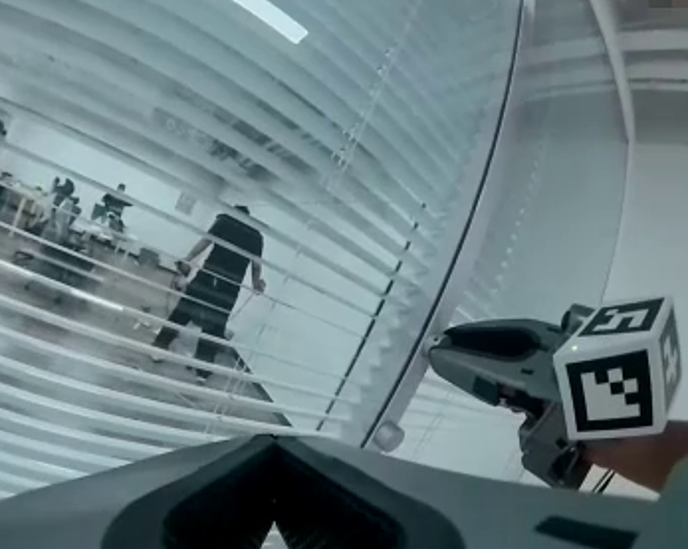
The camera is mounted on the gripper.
Work out how far the spot at pixel x=290, y=413 is from the camera's viewpoint.
I'd say 10.3 inches.
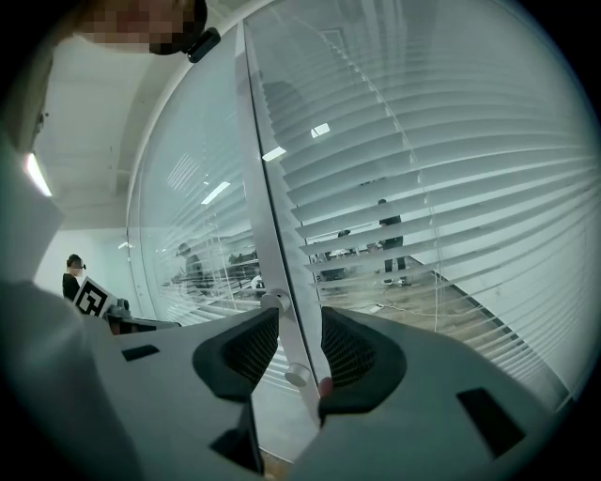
Work out how far the spot at pixel x=348, y=206 is from the camera's viewpoint.
I'd say 5.8 inches.
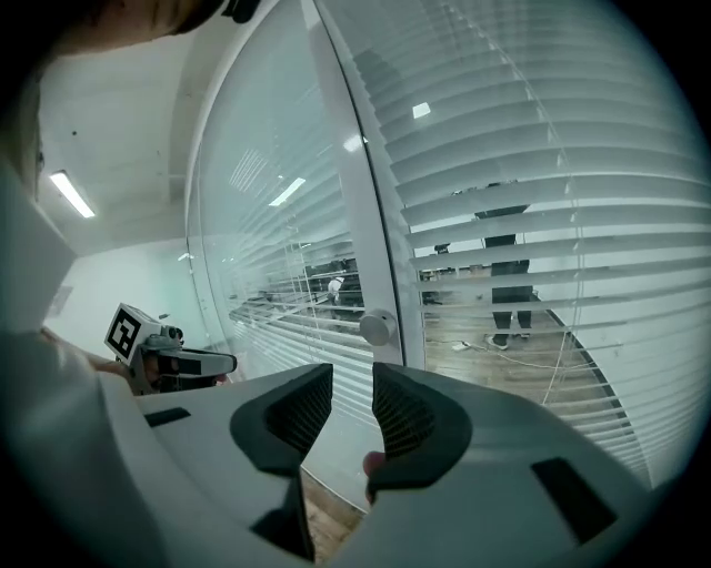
Work out how far the small round knob at x=378, y=327 is from the camera's viewpoint.
I'd say 5.9 inches.
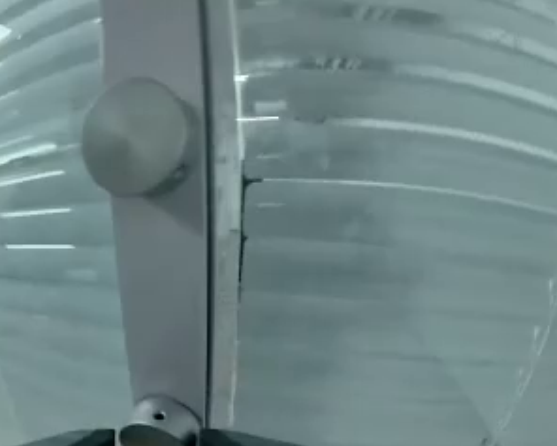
Work out how far the spot at pixel x=273, y=428 is from the camera's viewpoint.
I'd say 4.9 inches.
